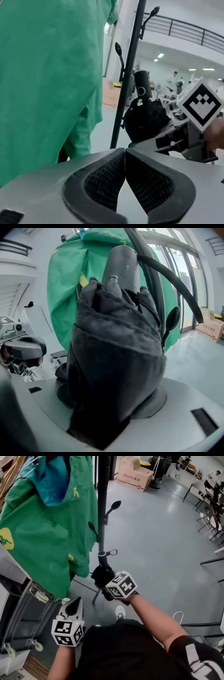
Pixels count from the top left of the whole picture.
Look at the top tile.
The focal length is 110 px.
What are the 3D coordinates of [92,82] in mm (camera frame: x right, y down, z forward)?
(-20, -30, 107)

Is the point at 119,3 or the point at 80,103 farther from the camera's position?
the point at 119,3

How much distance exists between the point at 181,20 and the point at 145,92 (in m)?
5.392

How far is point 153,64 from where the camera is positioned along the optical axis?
4.181 meters

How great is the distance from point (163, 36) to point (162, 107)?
4908mm

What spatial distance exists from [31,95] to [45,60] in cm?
3.1

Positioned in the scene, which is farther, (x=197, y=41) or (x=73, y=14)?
(x=197, y=41)

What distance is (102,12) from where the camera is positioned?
0.434 feet

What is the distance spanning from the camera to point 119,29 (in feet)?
9.580

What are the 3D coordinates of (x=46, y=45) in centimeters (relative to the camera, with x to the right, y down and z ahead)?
(-5.5, -5.2, 7.2)

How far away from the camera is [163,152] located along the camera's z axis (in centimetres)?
20.3

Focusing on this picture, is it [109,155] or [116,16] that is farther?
[116,16]

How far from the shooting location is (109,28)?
112.86 inches

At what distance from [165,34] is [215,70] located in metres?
2.790

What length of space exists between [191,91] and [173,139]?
97 mm

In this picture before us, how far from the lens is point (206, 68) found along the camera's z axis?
137.51 inches

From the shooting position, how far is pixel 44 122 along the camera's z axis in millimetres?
99

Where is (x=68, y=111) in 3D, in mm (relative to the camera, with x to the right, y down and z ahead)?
(-43, 0, 105)

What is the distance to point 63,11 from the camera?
0.067 metres

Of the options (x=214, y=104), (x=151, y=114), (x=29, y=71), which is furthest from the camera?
(x=151, y=114)

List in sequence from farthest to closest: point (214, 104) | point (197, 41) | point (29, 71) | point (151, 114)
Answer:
point (197, 41) > point (151, 114) > point (214, 104) > point (29, 71)

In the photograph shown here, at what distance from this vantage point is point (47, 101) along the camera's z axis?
0.303 feet

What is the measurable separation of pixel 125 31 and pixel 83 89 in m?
4.069
